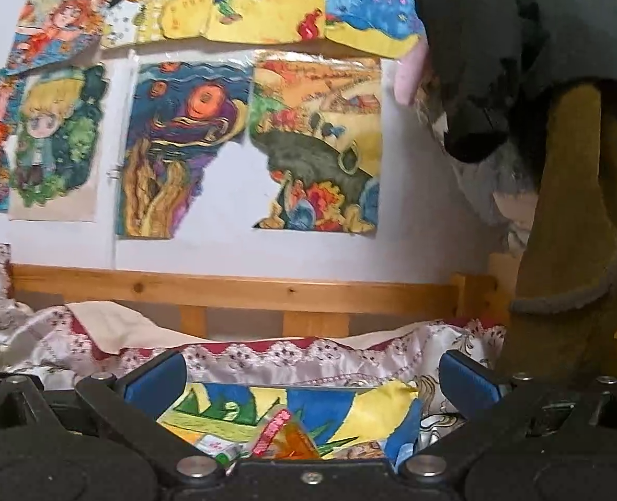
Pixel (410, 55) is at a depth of 516 mm.
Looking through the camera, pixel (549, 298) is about 294 mm away.
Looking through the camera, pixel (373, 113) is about 735 mm away.
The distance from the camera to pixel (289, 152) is 736 mm.
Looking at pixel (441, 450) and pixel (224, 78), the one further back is pixel (224, 78).
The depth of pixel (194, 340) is 636 mm.
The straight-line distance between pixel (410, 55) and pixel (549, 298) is 403 mm.
